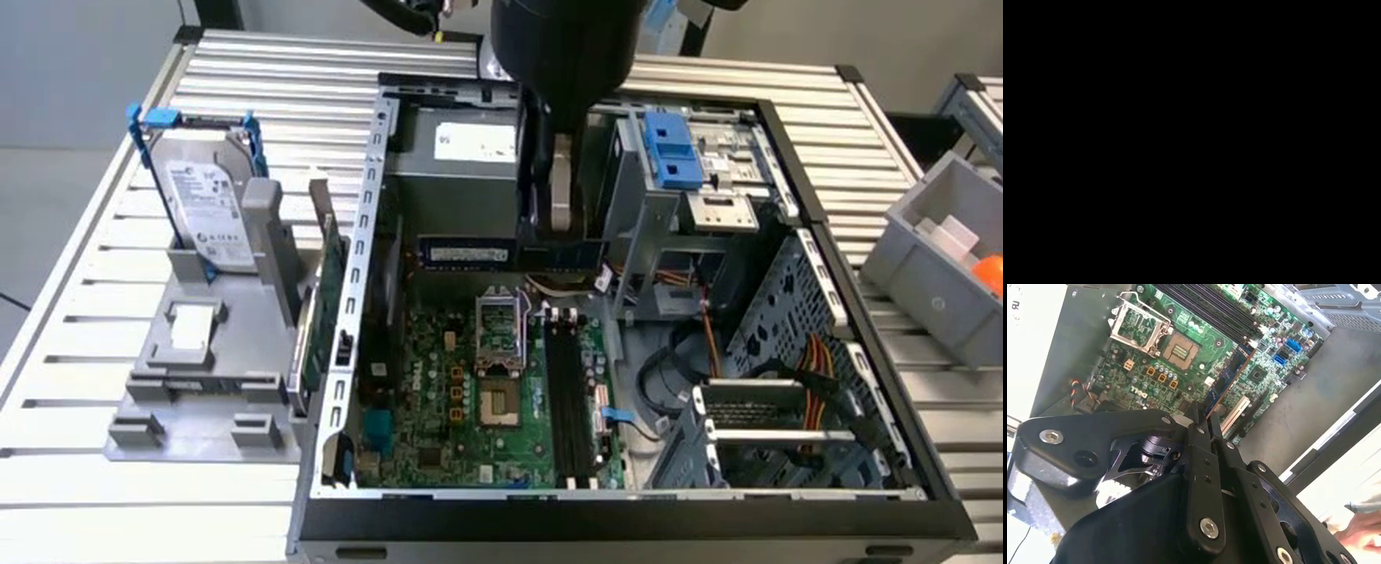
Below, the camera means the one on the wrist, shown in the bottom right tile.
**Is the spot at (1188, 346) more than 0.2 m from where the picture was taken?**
Yes

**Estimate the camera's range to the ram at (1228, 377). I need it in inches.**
Its depth is about 5.8 in.

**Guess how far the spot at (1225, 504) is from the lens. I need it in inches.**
It's 3.3 in away.

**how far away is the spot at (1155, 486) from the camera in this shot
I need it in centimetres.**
Around 7.9 cm.

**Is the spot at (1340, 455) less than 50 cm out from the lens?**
Yes

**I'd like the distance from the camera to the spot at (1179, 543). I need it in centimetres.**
Estimated at 6.2 cm.

